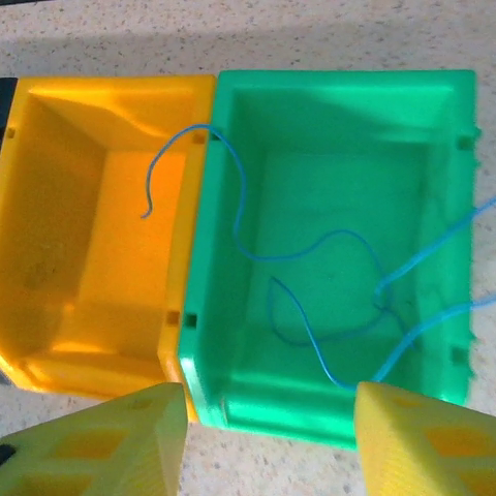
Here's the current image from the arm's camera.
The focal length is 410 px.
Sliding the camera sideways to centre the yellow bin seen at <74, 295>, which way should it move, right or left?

left

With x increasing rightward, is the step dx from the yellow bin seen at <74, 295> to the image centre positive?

yes

